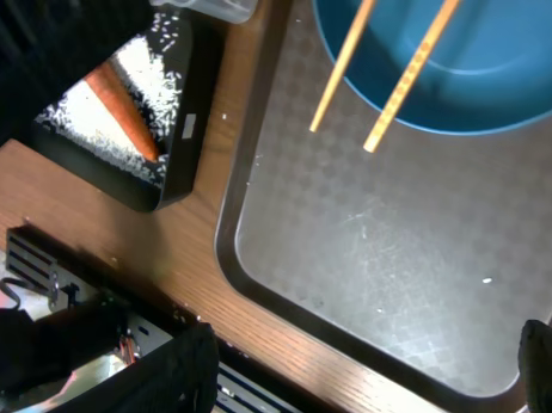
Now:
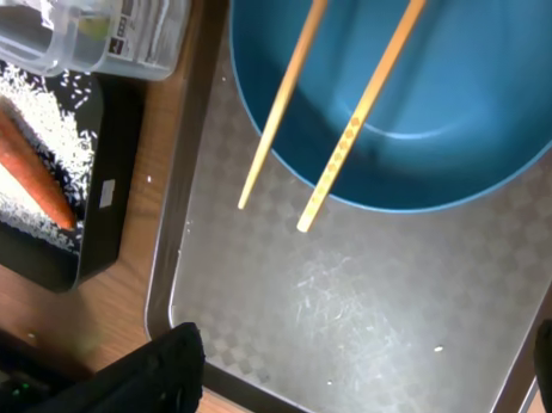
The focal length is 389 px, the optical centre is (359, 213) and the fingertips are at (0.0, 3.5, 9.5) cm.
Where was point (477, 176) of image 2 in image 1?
[536, 103]
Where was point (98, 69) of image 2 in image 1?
[191, 6]
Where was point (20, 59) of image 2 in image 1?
out of view
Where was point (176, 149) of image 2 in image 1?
[251, 86]
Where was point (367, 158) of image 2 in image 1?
[429, 92]
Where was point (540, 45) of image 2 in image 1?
out of view
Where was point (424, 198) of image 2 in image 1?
[482, 122]
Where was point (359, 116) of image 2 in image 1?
[428, 41]
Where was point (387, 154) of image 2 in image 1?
[448, 89]
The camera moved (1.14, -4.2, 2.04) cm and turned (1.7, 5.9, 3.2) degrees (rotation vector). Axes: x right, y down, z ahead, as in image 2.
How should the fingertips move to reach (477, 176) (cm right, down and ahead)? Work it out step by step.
In image 1: (536, 103)
Lens distortion: small
With the camera's turn undone = (536, 103) rotated by (-1.7, -5.9, -3.2) degrees = (483, 111)
Shift in y = 111 − 176 = -65 px
Pixels from centre = 111 − 213 = -102 px
Depth = (focal length × move down − pixels from centre × move ahead) ÷ shift = (389 × (-4.2) − (-102) × 2.04) ÷ (-65) = (-1633.8 − (-208.08)) ÷ (-65) = -1425.72 ÷ (-65) = 21.9 cm
Right of the camera = (x − centre x) × depth ÷ focal length = (477 − 359) × 21.9 ÷ 389 = 6.6 cm
Down from the camera = (y − centre y) × depth ÷ focal length = (176 − 213) × 21.9 ÷ 389 = -2.1 cm
From the fingertips = (right, down, depth) − fingertips = (6.6, -2.1, 21.9) − (0.0, 3.5, 9.5) = (6.6, -5.6, 12.4) cm
Between the fingers? no
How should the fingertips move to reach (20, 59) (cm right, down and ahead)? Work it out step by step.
In image 1: out of view, so can't triangulate
Depth ≈ 21.6 cm
Right of the camera ≈ -19.0 cm
Down from the camera ≈ -8.7 cm
From the fingertips = (right, down, depth) − fingertips = (-19.0, -8.7, 21.6) − (0.0, 3.5, 9.5) = (-19.0, -12.2, 12.1) cm
Between the fingers? no
